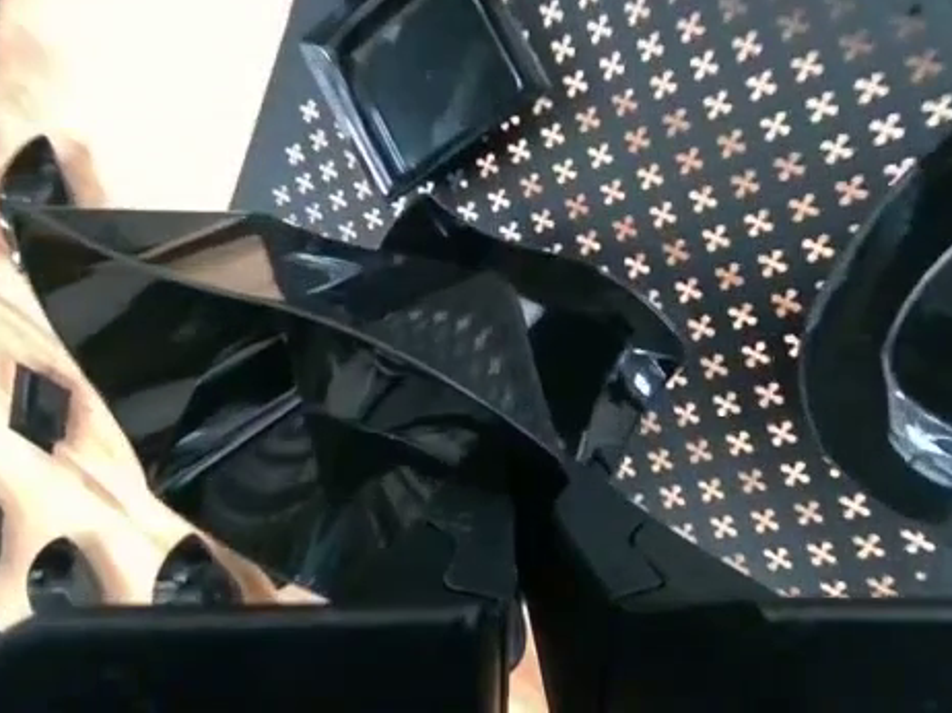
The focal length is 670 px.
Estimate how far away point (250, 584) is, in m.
0.476
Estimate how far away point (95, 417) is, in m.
0.543
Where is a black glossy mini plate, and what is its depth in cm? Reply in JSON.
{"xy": [423, 62], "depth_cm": 20.6}
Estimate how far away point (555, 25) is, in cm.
19.6
